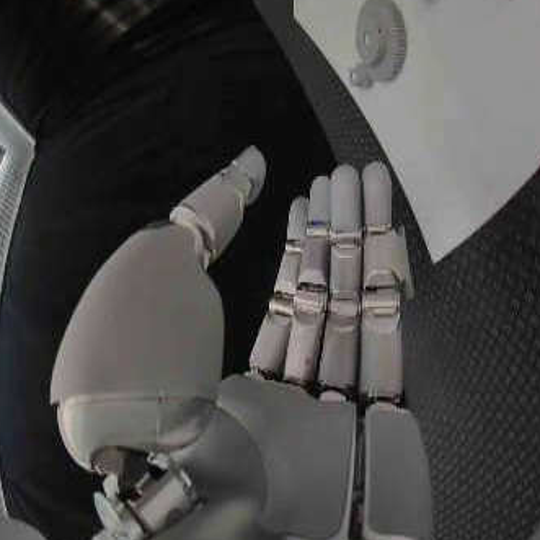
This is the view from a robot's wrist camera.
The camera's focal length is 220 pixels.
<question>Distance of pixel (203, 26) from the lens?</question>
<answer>98 centimeters or so.</answer>
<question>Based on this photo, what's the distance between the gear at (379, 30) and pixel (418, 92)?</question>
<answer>Roughly 5 centimeters in a straight line.</answer>
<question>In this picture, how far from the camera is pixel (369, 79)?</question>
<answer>That's 18 centimeters.</answer>
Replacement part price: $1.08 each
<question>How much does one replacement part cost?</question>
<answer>$1.08</answer>
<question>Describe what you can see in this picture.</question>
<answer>A pale grey robotic hand with jointed fingers reaches into the view. At the upper right is a white surface with grey gear-like parts on it. The surroundings are mostly black, with a dark textured surface on the right.</answer>
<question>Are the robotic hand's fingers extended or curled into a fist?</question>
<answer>Extended</answer>
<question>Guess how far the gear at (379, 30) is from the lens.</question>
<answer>Its depth is about 13 centimeters.</answer>
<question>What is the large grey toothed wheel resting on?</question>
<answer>The white surface</answer>
